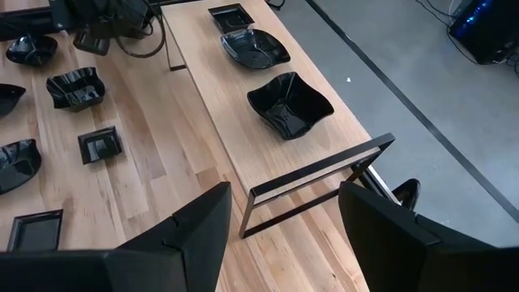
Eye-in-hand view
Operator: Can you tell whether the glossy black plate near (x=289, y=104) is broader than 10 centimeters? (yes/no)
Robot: No
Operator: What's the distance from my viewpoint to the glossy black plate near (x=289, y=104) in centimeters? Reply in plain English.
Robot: Seen from the camera, the glossy black plate near (x=289, y=104) lies at a depth of 36.4 centimeters.
